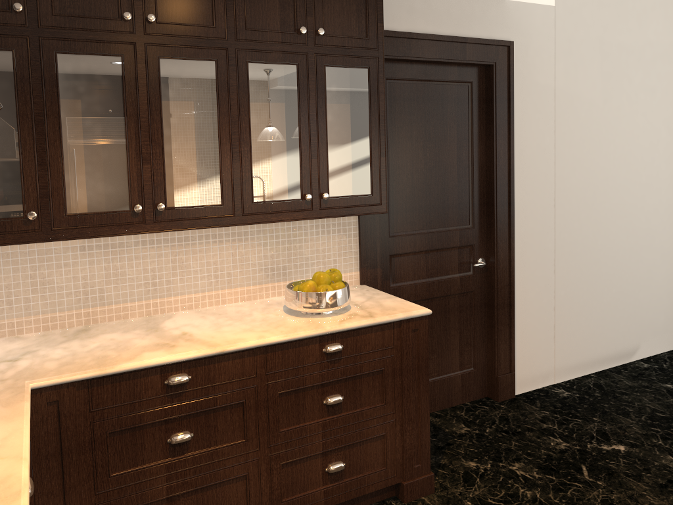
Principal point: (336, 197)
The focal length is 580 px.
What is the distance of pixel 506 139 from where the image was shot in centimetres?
372

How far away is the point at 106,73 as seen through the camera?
233 cm

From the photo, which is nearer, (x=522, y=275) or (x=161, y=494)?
(x=161, y=494)

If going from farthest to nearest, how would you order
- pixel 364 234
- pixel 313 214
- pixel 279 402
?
pixel 364 234, pixel 313 214, pixel 279 402

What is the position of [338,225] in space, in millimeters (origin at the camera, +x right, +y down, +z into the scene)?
(9, 152, 3193)

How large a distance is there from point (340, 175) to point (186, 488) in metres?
1.50

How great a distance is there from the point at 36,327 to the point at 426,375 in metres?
1.77

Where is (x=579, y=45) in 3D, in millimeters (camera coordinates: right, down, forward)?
(1670, -1044, 3989)

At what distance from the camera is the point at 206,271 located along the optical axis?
9.40 ft

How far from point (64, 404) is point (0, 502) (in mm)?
789

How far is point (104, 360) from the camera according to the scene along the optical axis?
2.16 meters

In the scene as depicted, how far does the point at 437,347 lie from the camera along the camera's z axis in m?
3.68

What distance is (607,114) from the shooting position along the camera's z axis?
13.7ft

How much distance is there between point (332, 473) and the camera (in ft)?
8.46

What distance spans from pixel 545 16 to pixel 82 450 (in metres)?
3.57

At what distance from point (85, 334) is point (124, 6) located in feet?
4.54

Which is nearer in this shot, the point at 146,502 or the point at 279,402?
the point at 146,502

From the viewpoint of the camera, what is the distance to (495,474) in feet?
9.70

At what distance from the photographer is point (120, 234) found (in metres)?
2.39

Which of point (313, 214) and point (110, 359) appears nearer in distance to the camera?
point (110, 359)

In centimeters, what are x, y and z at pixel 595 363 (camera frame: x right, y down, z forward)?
(189, 122, 425)

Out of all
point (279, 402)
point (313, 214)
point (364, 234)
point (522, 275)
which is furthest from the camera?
point (522, 275)

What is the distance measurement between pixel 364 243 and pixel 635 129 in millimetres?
2448
